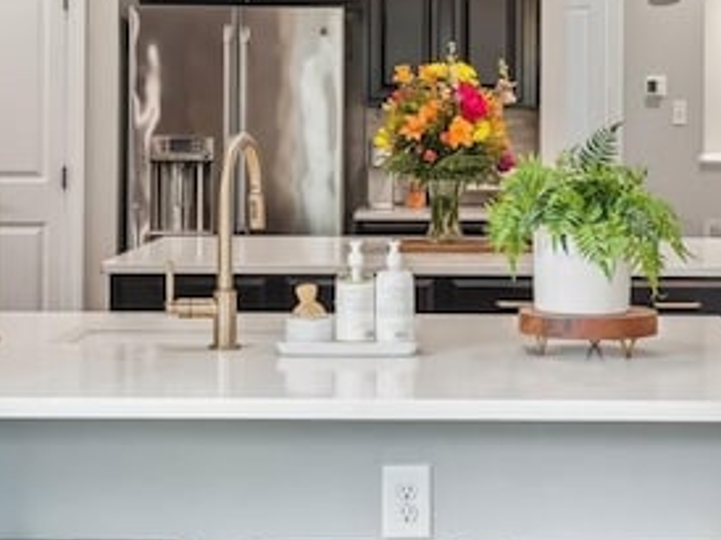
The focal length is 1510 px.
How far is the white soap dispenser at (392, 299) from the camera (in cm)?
267.4
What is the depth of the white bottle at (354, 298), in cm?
269.9
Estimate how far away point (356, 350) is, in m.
2.658
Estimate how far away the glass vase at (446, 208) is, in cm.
444.1
